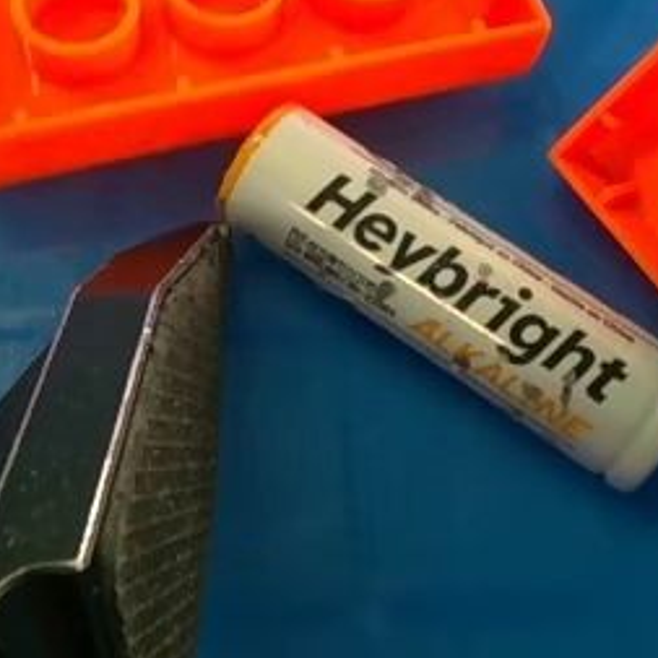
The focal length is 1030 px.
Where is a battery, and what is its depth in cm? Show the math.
Pixel: (609, 394)
Edges: (420, 350), (495, 238)
Span in pixels = √((495 - 420)² + (350 - 238)²) = 135 px
Actual span ≈ 1.3 cm
Distance = focal length × actual span / span in pixels = 1030 × 1.3 / 135 = 9.9 cm
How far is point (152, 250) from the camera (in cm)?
9.2
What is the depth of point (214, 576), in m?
0.095
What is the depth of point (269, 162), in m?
0.103
